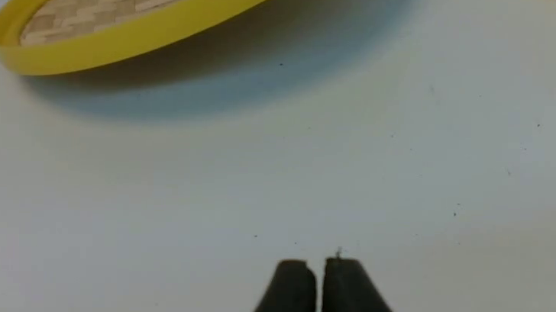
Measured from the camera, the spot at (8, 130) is 0.370 meters away.
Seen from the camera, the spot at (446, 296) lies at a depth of 0.261 meters.
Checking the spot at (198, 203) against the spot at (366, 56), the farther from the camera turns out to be the spot at (366, 56).
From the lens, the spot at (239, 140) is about 0.342 meters away.
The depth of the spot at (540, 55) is 0.360 meters.
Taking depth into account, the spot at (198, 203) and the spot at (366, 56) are 0.132 meters apart.
